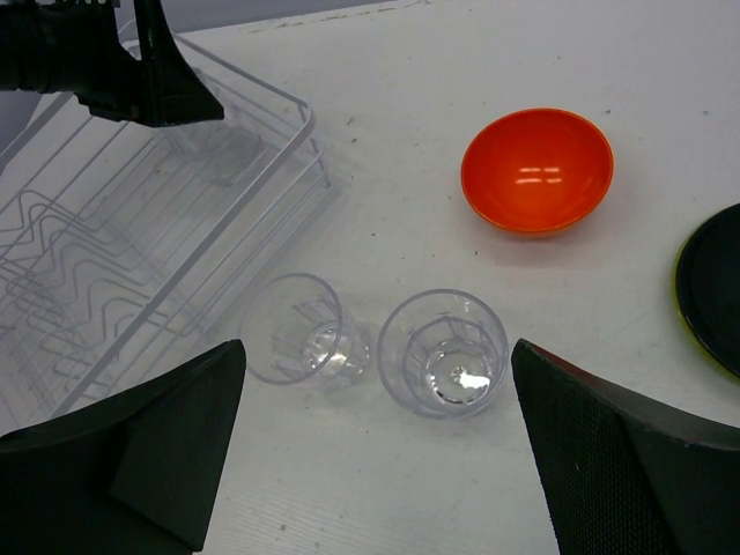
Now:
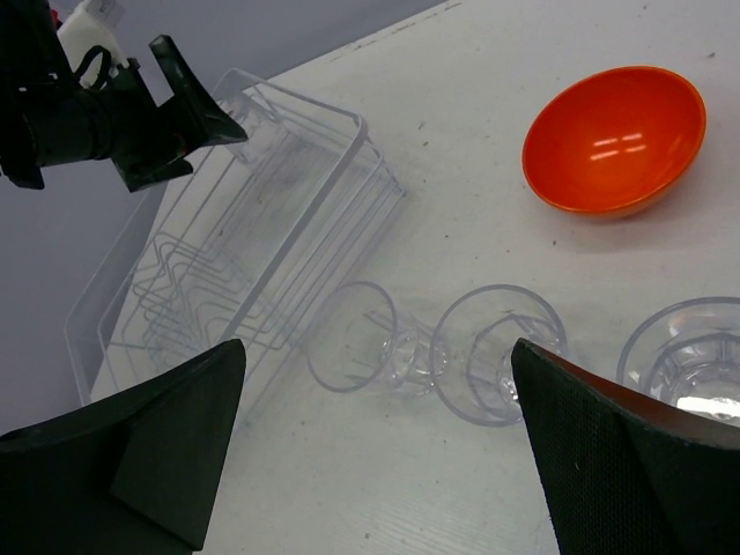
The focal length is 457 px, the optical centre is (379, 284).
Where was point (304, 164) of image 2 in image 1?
[217, 139]
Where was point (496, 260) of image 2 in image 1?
[422, 263]
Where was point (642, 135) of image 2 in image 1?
[560, 170]
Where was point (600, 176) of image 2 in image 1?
[522, 199]
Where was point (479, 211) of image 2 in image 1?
[407, 214]
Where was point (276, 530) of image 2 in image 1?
hidden
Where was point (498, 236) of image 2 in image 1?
[425, 241]
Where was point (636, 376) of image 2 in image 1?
hidden
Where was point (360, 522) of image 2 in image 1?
[276, 513]
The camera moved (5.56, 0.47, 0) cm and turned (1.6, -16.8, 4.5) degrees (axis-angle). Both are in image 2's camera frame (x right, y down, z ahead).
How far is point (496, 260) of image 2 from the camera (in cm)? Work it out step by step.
In image 1: (422, 263)
Lens distortion: small
With the camera's turn undone = (422, 263) rotated by (-1.6, 16.8, -4.5) degrees = (564, 266)
Shift in x = 564 − 496 = 68 px
Pixels from centre = 564 − 379 = 185 px
Depth = (focal length × move right − pixels from centre × move ahead) ÷ shift = (457 × 5.56 − 185 × 0) ÷ 68 = (2540.92 − 0) ÷ 68 = 2540.92 ÷ 68 = 37.4 cm
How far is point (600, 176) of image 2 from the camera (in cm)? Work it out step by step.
In image 1: (522, 199)
Lens distortion: small
With the camera's turn undone = (522, 199) rotated by (-1.6, 16.8, -4.5) degrees = (679, 182)
Shift in x = 679 − 600 = 79 px
Pixels from centre = 679 − 379 = 300 px
Depth = (focal length × move right − pixels from centre × move ahead) ÷ shift = (457 × 5.56 − 300 × 0) ÷ 79 = (2540.92 − 0) ÷ 79 = 2540.92 ÷ 79 = 32.2 cm
